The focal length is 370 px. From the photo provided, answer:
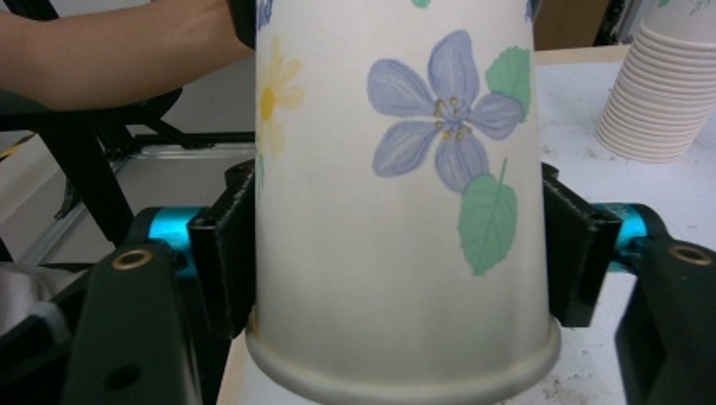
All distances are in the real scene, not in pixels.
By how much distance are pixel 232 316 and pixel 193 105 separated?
219.3cm

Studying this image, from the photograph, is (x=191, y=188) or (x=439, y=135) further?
(x=191, y=188)

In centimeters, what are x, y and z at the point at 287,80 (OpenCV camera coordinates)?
(-1.3, -2.3, 7.0)

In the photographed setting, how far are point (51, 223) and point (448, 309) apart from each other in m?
1.696

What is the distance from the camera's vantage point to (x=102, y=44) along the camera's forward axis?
318 millimetres

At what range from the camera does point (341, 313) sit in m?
0.066

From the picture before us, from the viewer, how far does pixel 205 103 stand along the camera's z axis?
2012 mm

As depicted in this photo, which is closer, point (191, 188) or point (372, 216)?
point (372, 216)

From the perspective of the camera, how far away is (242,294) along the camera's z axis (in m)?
0.083

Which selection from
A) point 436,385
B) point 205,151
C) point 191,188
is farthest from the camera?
point 205,151

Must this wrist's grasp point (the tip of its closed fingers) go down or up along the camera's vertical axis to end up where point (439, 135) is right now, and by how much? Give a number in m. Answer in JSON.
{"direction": "up", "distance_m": 0.018}

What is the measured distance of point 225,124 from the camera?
6.038ft

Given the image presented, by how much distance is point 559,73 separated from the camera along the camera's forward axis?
1.439 ft

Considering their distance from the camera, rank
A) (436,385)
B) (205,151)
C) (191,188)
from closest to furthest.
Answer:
(436,385) → (191,188) → (205,151)

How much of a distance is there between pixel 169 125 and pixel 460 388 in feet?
6.405

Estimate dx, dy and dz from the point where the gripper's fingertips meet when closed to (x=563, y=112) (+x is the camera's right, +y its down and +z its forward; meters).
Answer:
(0.205, -0.100, 0.267)

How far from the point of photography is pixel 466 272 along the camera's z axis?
0.216ft

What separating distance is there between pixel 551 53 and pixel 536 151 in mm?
500

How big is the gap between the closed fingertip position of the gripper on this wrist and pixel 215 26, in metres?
0.272

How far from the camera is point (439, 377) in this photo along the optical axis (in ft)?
0.210

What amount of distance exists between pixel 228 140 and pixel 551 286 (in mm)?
1776

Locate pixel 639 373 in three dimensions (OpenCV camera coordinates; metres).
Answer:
(0.049, 0.030, 0.064)

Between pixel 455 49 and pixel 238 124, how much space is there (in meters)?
1.903

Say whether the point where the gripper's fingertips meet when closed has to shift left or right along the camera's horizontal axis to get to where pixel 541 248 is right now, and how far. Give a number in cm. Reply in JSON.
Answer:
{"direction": "right", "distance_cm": 2.9}

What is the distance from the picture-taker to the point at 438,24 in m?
0.064

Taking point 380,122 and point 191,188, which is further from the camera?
point 191,188

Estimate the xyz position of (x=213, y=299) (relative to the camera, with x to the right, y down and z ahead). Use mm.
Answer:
(-31, 21, 78)
